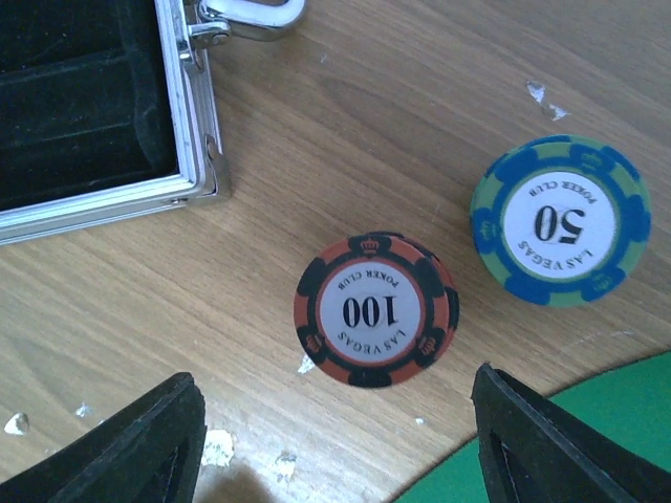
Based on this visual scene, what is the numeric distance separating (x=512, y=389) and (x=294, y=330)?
0.084 meters

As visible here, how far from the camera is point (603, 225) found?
0.316ft

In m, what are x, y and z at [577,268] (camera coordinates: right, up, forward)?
(0.057, -0.004, 0.097)

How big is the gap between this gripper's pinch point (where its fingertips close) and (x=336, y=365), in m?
0.011

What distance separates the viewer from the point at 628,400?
13.5 centimetres

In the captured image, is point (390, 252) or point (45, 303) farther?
point (45, 303)

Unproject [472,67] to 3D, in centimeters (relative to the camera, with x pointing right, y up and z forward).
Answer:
(4.7, 6.5, 14.3)

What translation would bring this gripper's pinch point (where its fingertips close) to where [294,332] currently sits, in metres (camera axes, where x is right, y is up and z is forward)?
(-0.016, 0.004, 0.052)

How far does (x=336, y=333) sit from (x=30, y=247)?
0.131 metres

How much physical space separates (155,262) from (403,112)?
0.347ft

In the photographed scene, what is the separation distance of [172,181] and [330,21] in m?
0.083

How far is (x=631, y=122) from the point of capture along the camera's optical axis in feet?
0.451

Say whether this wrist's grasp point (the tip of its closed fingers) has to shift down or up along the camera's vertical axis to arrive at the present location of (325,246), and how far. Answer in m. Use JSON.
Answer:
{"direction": "up", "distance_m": 0.035}

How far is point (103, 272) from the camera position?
0.155m

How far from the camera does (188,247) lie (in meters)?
0.152

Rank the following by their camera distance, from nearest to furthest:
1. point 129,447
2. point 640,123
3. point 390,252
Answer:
1. point 129,447
2. point 390,252
3. point 640,123

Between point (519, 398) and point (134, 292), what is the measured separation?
0.135 meters

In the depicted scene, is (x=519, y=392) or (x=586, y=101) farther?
(x=586, y=101)

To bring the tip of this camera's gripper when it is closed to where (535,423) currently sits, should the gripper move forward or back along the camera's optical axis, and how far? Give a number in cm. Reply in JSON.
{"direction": "back", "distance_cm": 2.6}

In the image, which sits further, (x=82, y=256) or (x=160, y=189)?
(x=82, y=256)

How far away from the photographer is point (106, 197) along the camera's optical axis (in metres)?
0.120

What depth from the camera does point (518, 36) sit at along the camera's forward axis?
14.1 cm

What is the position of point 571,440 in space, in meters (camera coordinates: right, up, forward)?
(0.036, -0.029, 0.062)

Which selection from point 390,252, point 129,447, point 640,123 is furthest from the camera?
point 640,123

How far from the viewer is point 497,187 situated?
9.9cm

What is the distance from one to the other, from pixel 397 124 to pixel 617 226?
77 millimetres

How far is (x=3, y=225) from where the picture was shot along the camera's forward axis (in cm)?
12.4
